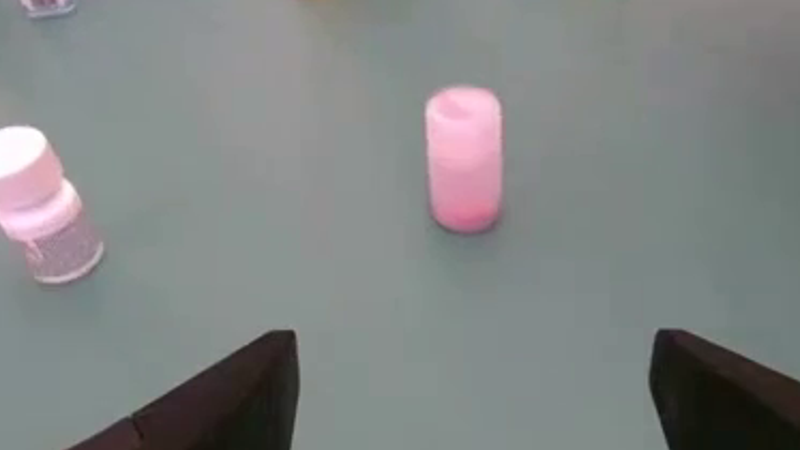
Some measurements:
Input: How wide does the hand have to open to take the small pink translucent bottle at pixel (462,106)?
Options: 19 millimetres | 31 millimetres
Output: 31 millimetres
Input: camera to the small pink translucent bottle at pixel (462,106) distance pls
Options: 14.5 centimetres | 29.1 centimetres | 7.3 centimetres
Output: 29.1 centimetres
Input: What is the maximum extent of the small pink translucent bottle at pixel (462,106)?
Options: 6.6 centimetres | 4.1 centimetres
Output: 6.6 centimetres
